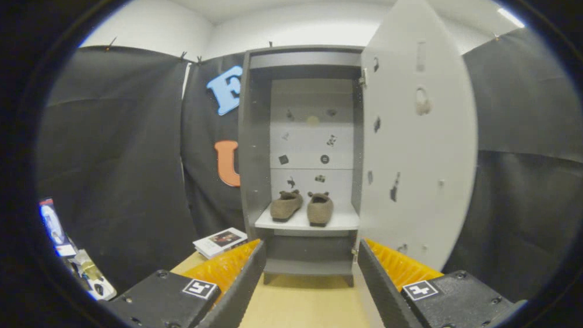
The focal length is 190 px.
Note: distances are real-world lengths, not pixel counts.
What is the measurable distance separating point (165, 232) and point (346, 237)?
1084 mm

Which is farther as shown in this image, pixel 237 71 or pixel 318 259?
pixel 237 71

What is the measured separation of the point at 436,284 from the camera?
5.5cm

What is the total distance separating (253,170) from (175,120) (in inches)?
35.04

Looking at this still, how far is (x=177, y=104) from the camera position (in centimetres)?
108.4

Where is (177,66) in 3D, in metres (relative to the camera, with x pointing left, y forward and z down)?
(0.840, 1.017, -0.811)

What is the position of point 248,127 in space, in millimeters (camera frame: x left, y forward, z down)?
(131, 565, -129)

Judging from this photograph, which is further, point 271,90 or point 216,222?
point 216,222

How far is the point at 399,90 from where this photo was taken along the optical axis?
263 millimetres

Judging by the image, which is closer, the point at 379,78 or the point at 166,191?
the point at 379,78

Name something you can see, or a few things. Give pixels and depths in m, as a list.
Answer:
- book [220, 241]: 0.769 m
- shoe cabinet [304, 161]: 0.804 m

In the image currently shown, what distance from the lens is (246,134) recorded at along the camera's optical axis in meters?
0.552

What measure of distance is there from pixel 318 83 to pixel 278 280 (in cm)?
96.6

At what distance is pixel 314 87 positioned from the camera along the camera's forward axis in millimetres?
769

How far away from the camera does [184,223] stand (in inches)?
42.65

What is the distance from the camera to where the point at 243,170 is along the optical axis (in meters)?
0.535

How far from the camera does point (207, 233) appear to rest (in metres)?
1.138

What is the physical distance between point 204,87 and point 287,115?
0.755 metres
